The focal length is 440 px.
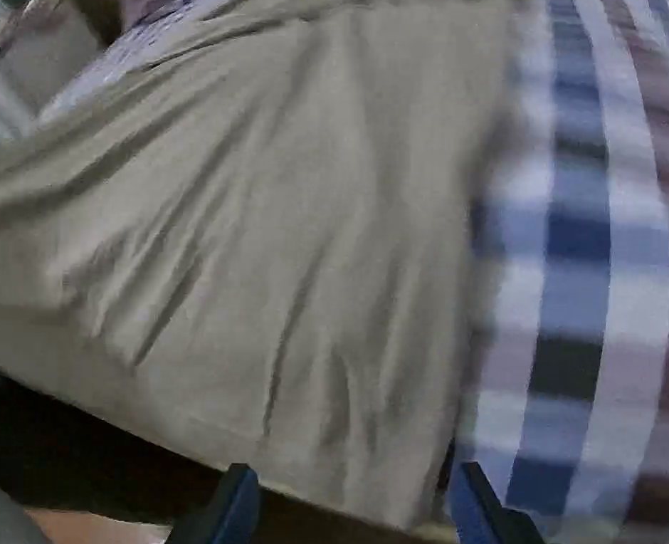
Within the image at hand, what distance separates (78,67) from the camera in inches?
45.42

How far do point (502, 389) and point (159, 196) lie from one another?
198 millimetres

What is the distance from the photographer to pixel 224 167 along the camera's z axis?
21.6 cm

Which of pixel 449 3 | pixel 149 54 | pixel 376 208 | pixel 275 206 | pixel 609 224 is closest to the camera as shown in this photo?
pixel 609 224

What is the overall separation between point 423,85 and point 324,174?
0.068 meters

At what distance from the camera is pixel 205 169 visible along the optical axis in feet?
0.730

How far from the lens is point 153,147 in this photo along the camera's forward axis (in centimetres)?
27.0

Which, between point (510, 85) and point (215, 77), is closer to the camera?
point (510, 85)

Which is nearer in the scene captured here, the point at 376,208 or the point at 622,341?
the point at 622,341

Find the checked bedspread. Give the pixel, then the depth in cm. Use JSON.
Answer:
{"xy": [650, 307], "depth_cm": 10.6}

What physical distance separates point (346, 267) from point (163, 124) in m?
0.205

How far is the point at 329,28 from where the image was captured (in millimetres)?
275

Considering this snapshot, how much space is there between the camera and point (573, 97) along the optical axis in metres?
0.159

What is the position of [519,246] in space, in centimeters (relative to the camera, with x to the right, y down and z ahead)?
(6.0, -1.0, 13.4)

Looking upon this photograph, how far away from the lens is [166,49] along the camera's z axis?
410mm

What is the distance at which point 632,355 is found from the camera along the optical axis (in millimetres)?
106

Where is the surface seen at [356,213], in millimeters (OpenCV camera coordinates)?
(8, -22, 163)

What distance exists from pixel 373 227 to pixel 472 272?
39 millimetres
